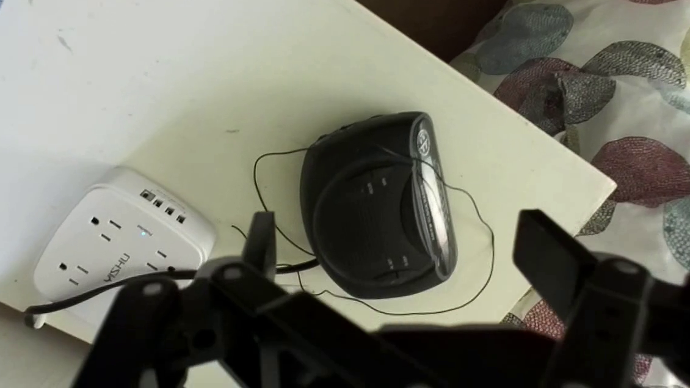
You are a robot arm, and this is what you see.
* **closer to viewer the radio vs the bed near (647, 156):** radio
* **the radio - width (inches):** 4.2
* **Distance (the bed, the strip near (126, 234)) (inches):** 23.2
